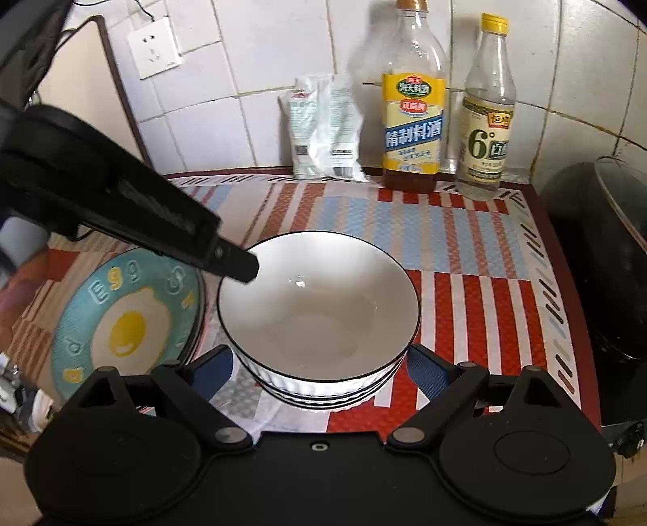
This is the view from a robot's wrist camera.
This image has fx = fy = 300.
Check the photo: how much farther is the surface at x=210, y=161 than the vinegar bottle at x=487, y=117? ~0.215 m
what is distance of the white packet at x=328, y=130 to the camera ~0.360 m
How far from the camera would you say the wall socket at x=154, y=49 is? ~0.298 m
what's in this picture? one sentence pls A wrist or gripper camera view of a kitchen surface with stacked bowls, a plate, two bottles and a packet on a patterned cloth against a tiled wall.
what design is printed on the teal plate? a fried egg with yellow and pale letters
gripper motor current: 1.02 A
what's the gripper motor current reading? 1.02 A
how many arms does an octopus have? eight
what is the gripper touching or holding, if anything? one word Bowls
